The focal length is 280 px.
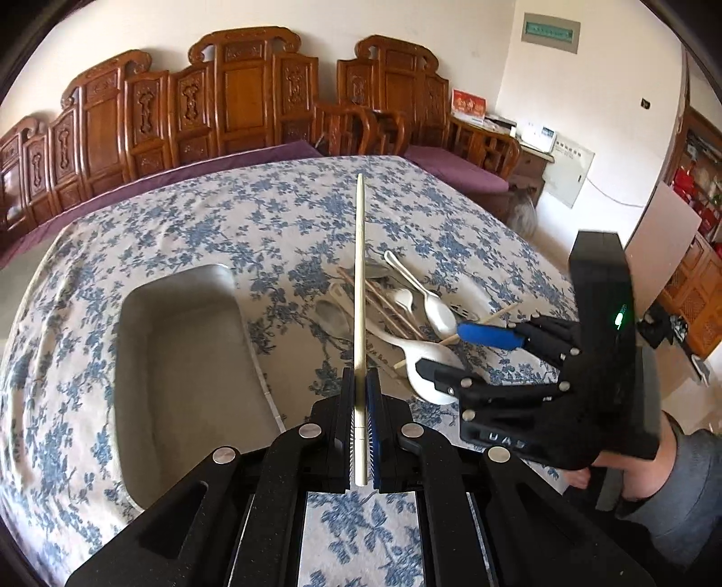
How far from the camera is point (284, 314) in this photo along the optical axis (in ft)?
0.918

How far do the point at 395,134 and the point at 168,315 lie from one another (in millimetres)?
943

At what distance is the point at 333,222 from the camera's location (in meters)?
0.414

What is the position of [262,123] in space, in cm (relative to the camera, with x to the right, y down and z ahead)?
(-44.4, -83.2, 99.5)

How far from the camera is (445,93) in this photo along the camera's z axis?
124.0 centimetres

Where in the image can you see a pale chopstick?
(359,289)

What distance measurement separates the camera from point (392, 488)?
0.063 metres

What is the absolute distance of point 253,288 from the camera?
0.300 m

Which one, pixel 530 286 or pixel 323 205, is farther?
pixel 323 205

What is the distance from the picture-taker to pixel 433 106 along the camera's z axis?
1.265 meters

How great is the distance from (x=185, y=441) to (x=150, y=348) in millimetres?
110

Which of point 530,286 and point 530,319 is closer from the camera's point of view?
point 530,319

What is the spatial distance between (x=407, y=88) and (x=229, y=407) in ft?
5.357

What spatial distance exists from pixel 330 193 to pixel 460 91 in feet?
4.964

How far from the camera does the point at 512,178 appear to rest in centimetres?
127.9

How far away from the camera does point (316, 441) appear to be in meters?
0.072

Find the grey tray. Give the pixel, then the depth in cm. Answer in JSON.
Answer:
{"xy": [180, 361], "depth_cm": 22.1}

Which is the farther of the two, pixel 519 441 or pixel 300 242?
pixel 300 242

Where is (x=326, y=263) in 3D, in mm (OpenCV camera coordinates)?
(-42, -55, 345)
